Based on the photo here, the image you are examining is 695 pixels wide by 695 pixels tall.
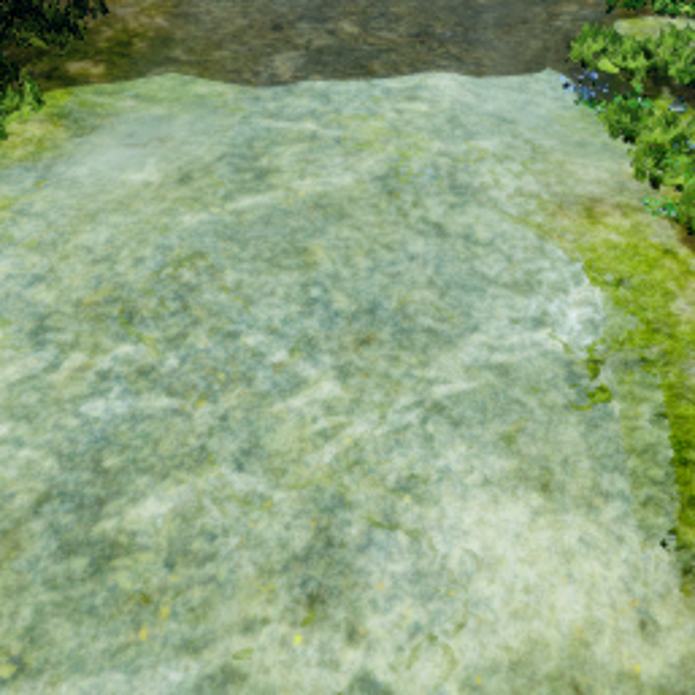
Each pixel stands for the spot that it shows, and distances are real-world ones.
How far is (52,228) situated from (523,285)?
4283 mm

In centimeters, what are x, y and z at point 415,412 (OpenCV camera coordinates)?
(55, 44, 672)

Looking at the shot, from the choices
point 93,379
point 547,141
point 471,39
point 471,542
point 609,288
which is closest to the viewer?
point 471,542

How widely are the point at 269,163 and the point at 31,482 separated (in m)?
4.01

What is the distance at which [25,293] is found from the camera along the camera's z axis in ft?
25.2

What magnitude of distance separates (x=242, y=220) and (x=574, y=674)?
4.84 meters

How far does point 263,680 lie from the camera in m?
5.64

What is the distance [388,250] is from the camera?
8026 millimetres

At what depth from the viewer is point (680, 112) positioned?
1055 cm

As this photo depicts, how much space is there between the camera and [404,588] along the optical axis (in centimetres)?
588

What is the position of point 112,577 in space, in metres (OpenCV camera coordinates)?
(-1.35, 1.32, 5.97)

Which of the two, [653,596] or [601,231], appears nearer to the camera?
[653,596]

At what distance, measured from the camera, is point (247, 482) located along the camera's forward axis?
6.35m

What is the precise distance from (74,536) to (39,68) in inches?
278

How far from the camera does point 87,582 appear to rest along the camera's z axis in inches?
235

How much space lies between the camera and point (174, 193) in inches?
346

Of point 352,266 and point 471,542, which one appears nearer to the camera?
point 471,542

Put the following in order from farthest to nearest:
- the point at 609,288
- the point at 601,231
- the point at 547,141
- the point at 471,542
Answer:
1. the point at 547,141
2. the point at 601,231
3. the point at 609,288
4. the point at 471,542

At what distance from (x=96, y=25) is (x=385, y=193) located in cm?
574

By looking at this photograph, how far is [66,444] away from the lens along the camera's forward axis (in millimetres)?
6582

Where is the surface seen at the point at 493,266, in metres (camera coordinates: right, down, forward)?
(1.37, -0.77, 7.86)

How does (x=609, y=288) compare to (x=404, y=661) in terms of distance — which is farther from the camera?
(x=609, y=288)

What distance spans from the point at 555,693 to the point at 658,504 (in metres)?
1.49
